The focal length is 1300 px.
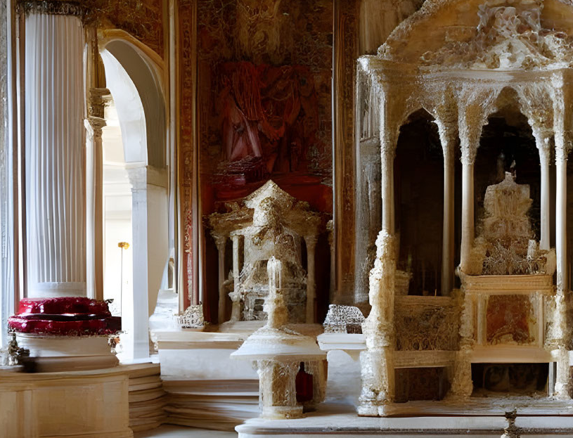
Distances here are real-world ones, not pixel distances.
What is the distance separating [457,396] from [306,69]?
188 inches

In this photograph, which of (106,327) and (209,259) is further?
(209,259)

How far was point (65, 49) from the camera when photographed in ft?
43.6

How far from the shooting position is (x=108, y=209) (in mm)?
26077

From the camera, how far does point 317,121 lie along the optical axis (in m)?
16.5

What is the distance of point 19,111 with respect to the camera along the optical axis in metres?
13.4

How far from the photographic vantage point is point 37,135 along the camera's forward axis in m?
13.2

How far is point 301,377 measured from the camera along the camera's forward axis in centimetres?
1450

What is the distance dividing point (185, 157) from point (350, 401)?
12.3ft

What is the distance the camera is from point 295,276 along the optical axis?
1632 cm

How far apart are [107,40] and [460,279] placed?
4.90 meters

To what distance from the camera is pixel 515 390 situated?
585 inches

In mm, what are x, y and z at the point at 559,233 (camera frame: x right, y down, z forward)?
(3151, 170, 14848)

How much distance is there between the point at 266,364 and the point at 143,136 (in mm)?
5058

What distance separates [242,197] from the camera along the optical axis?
54.3 feet

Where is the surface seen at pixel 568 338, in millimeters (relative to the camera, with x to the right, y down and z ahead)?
(3118, 1330, 14307)

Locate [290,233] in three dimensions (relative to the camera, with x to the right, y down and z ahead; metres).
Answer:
(0.05, 0.17, 16.29)

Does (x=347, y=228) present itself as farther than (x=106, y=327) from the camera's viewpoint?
Yes

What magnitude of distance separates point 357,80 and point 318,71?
0.55m

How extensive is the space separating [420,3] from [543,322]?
177 inches
